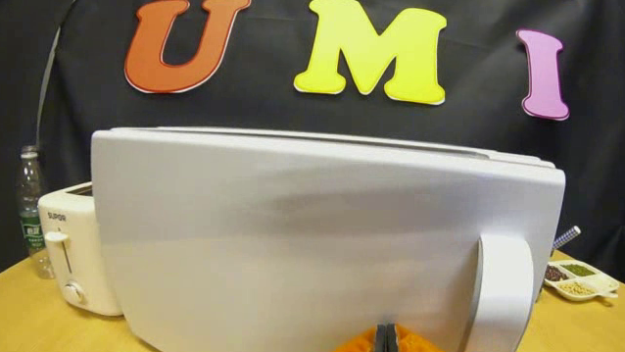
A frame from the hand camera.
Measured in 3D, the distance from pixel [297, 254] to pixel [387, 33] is 69 centimeters.
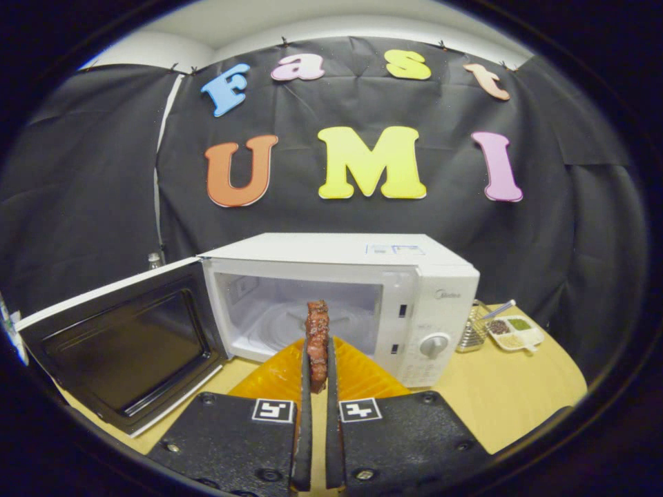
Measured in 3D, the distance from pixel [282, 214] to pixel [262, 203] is 9 centimeters.
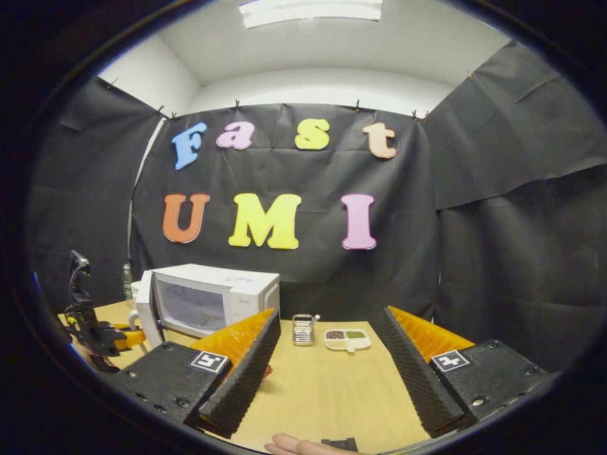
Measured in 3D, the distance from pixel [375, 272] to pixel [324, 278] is 26 centimeters.
